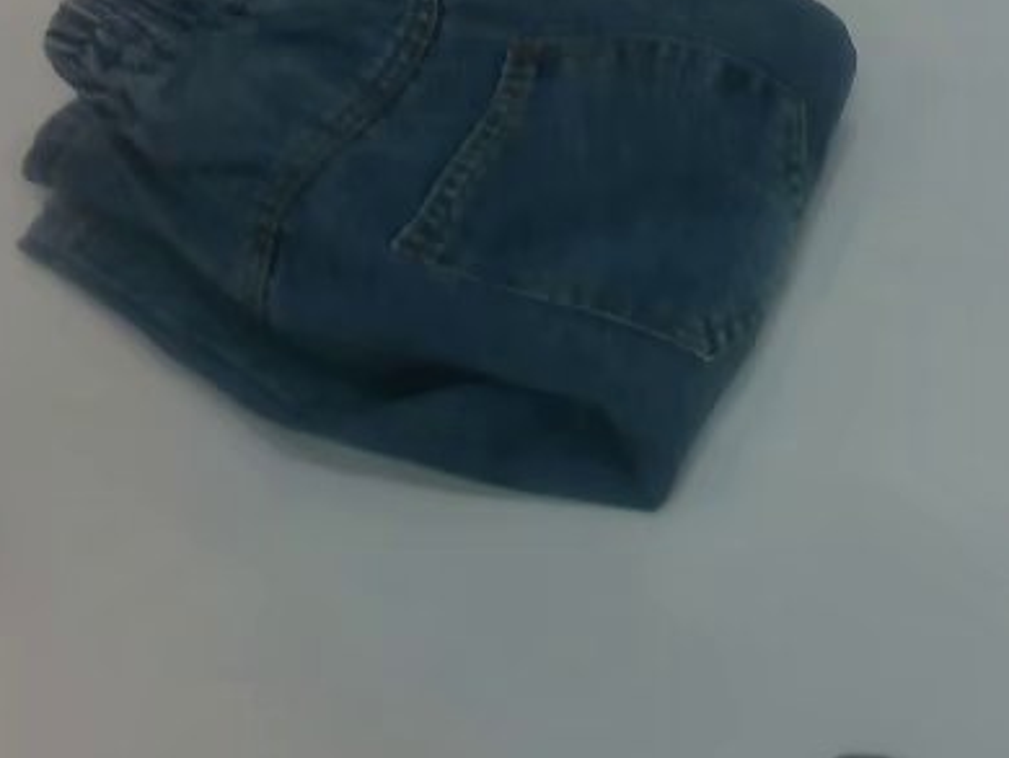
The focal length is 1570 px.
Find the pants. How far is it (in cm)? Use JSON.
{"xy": [459, 197], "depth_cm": 50.7}
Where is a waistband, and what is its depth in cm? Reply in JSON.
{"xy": [133, 27], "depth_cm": 50.9}
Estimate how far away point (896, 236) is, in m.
0.576
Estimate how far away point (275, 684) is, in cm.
46.6
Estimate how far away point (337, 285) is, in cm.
48.1
